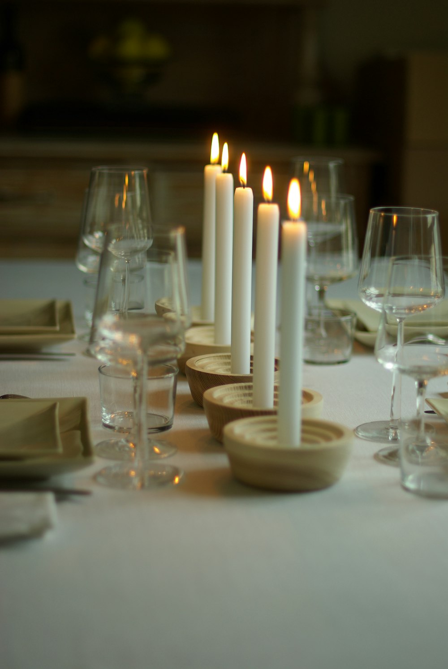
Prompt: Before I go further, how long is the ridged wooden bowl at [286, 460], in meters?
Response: It's 0.108 meters long.

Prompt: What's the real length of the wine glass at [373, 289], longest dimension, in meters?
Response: around 0.261 meters

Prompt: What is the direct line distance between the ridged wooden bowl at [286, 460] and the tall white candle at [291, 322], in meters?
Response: Close to 0.122 meters.

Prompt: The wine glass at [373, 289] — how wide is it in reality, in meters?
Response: That'd be about 0.085 meters.

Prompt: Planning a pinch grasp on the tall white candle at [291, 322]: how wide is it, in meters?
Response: It's about 0.018 meters across.

